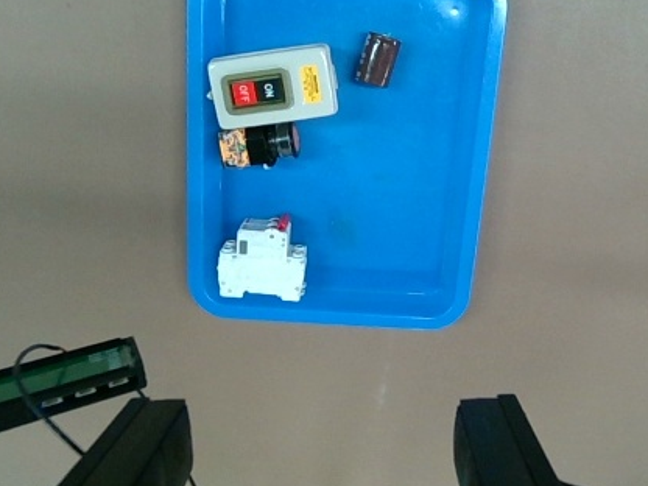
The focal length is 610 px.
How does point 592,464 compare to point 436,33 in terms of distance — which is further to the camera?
point 592,464

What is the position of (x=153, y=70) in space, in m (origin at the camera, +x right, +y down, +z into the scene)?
(-0.151, -0.153, 0.535)

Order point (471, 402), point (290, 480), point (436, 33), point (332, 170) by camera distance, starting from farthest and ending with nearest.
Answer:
point (290, 480)
point (332, 170)
point (436, 33)
point (471, 402)

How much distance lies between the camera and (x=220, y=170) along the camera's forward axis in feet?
1.826

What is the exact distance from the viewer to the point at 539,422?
2.129ft

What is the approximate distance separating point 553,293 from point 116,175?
439mm

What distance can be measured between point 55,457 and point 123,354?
0.357 metres

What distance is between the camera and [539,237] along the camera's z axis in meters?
0.575

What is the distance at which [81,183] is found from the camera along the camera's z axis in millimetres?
575

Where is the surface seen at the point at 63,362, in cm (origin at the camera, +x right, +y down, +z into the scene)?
(-17.1, 7.8, 41.2)

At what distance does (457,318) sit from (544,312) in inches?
3.88

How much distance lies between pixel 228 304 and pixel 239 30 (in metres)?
0.249

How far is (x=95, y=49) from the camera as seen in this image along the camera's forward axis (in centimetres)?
53.1

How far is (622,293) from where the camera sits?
1.943 feet

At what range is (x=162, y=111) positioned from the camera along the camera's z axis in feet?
1.798

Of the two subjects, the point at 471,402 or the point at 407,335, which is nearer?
the point at 471,402

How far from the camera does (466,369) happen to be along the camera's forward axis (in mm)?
630

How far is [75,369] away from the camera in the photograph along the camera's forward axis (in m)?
0.405

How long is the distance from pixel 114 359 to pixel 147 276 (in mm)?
206

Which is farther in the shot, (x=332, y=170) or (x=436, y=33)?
(x=332, y=170)

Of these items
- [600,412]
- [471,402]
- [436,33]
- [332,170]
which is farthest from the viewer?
[600,412]

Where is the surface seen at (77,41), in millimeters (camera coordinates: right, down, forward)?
(-216, -177, 529)

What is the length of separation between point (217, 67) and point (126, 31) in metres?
0.106
